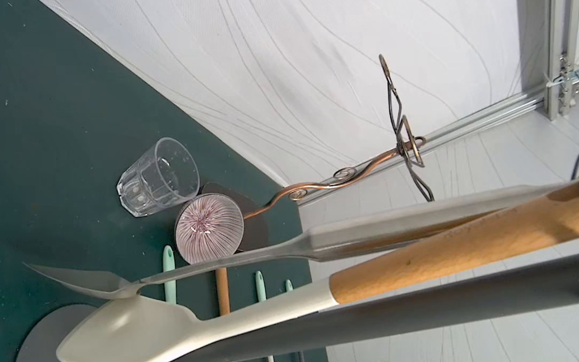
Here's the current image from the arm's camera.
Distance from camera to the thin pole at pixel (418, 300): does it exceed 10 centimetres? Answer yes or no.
Yes
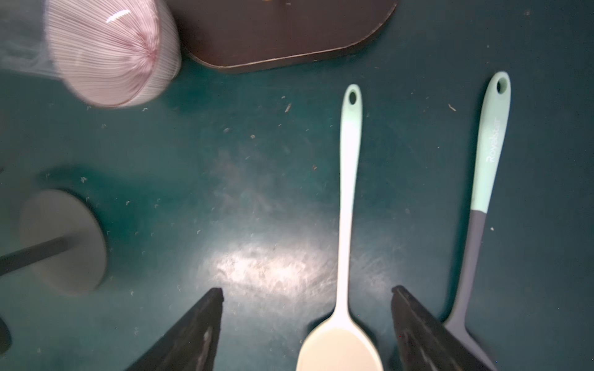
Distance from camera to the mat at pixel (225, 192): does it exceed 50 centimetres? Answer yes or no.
No
